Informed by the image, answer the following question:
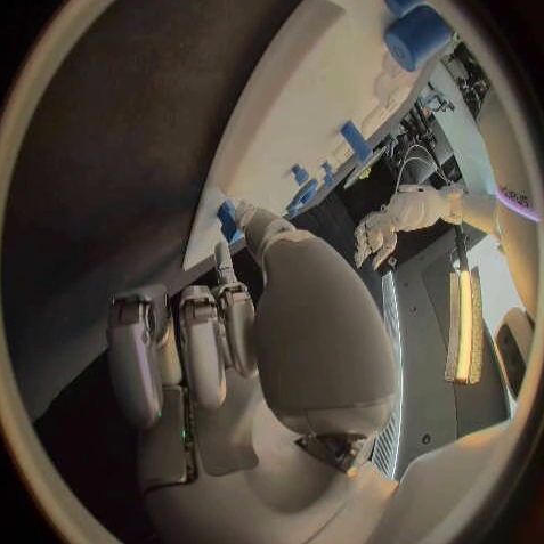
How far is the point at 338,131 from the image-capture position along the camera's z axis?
0.13m

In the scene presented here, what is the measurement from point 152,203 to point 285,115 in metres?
0.08

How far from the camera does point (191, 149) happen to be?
6.4cm

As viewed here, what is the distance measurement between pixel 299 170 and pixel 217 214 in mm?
82

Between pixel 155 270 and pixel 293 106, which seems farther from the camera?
pixel 155 270

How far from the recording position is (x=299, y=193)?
27.1cm

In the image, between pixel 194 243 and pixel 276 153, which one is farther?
pixel 194 243

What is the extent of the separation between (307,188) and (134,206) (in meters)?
0.27

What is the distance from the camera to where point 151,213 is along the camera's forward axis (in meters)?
0.07

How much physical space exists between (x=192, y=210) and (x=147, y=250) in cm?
4.3

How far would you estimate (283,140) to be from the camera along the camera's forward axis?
0.276 ft

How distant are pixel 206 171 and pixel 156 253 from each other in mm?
71

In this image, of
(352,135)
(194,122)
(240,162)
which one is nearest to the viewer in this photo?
(194,122)

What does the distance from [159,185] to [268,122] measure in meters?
0.06

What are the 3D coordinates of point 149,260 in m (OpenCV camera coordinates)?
(-0.103, -0.008, 0.105)

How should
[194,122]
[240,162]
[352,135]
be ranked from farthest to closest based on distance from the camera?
[352,135] → [240,162] → [194,122]

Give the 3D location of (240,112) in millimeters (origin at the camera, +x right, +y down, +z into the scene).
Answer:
(-16, -65, 61)

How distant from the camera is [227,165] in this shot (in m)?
0.08

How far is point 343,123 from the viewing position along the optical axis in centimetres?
11.6

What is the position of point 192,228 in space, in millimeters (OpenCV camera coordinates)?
(-69, -30, 120)

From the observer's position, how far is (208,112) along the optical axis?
0.05 m

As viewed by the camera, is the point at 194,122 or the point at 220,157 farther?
the point at 220,157

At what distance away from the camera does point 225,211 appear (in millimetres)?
123
